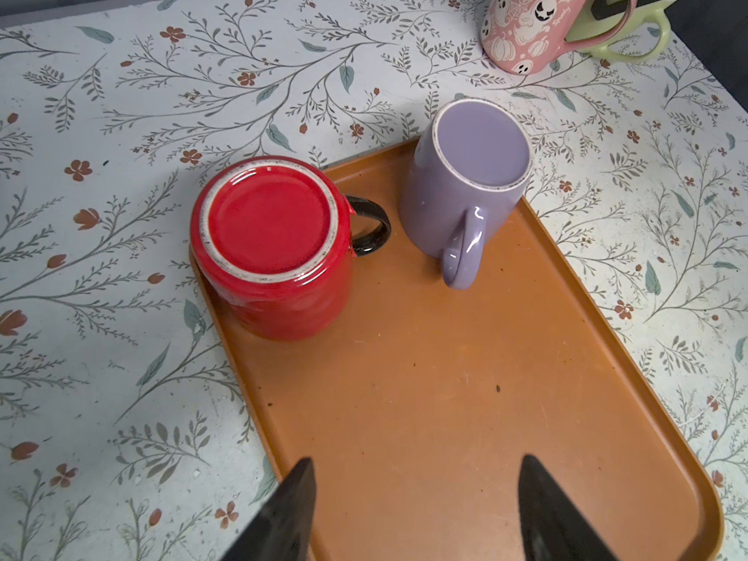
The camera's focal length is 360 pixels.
* **L/R of the red mug located at [273, 243] w.r.t. gripper:** left
* **wrist-cam gripper alignment to the purple mug located at [470, 169] (millimetres; positive means left and up):** [-38, 41]
* **remaining stroke from the jaw tips to the red mug located at [273, 243] (millimetres):** 114
